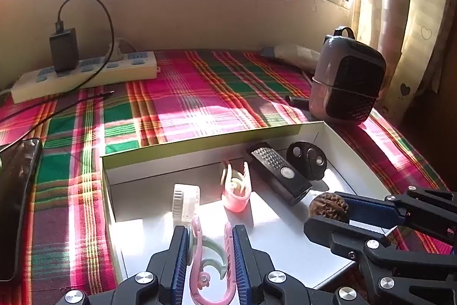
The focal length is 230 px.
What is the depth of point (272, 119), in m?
0.302
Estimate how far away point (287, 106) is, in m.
0.327
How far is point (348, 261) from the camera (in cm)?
16.6
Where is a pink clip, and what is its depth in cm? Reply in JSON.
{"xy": [235, 187], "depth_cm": 18.9}
